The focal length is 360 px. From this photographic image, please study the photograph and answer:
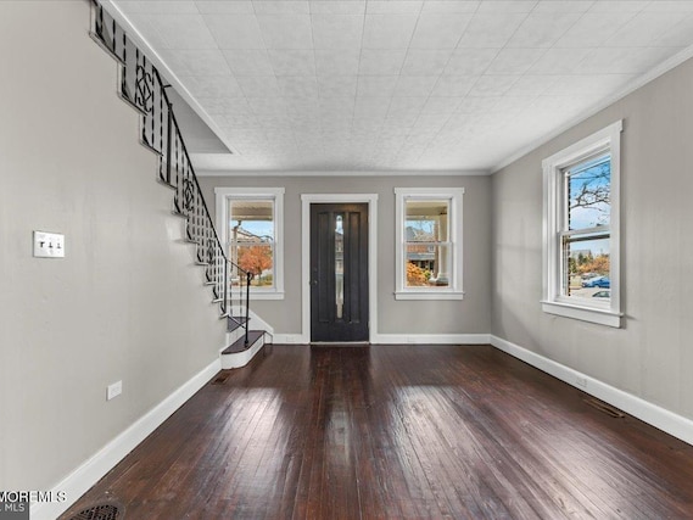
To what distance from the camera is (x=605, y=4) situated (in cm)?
211

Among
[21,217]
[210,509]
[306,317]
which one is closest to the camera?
[21,217]

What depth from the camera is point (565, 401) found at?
3405 mm

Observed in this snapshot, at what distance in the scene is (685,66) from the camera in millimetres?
2671

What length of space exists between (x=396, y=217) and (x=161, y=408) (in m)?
4.11

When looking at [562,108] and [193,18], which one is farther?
[562,108]

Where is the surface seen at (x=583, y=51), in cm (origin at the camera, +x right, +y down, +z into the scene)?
(163, -144, 256)

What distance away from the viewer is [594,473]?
2244 millimetres

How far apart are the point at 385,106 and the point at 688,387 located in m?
3.16

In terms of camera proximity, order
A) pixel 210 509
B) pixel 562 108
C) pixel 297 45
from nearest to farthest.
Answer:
pixel 210 509, pixel 297 45, pixel 562 108

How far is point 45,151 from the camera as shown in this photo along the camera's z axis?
1.72m

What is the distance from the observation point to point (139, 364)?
100 inches

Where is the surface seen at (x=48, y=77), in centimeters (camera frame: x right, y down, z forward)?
(-146, -89, 173)

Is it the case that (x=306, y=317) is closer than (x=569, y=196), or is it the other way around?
(x=569, y=196)

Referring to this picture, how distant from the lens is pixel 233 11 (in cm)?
208

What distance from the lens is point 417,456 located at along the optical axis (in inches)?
94.8

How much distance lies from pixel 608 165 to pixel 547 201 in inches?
30.5

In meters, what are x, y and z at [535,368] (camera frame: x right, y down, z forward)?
(2.27, 1.31, 4.47)

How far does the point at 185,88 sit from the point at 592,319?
423cm

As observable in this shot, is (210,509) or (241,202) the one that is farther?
(241,202)

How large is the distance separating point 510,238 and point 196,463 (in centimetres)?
463

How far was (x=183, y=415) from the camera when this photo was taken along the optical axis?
9.82ft

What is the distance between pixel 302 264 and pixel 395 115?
9.42ft
